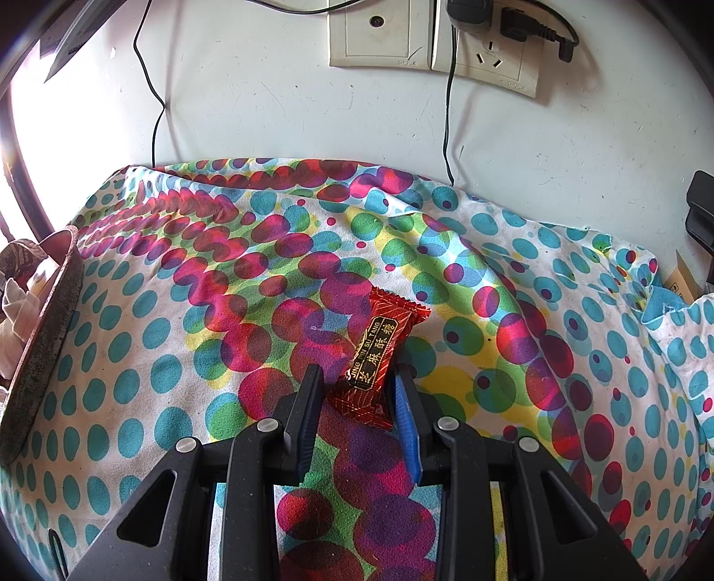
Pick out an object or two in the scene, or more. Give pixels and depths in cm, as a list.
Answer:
- dotted cloth [178,357]: 13.2 cm
- red candy wrapper [377,352]: 11.7 cm

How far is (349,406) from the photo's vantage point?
0.11m

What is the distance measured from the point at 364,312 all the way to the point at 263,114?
0.23 meters

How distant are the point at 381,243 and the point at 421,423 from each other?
134mm

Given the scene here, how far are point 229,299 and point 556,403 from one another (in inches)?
7.66

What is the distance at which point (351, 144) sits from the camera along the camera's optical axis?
0.23m

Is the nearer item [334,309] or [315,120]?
[334,309]

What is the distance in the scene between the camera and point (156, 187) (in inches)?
9.66

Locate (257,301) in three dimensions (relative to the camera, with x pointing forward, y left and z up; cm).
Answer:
(15.8, 6.1, 0.1)

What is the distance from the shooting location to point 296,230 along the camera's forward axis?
20.1 cm

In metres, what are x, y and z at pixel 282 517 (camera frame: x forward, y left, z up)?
(0.084, 0.031, -0.089)

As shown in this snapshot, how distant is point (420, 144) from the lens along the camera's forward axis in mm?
209

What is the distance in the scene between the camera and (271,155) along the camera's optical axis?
25.8cm

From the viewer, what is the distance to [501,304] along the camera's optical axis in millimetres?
139

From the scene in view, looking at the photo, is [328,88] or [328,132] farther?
[328,132]

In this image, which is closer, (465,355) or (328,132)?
(465,355)

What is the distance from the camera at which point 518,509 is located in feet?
0.16

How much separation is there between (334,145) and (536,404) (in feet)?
0.86
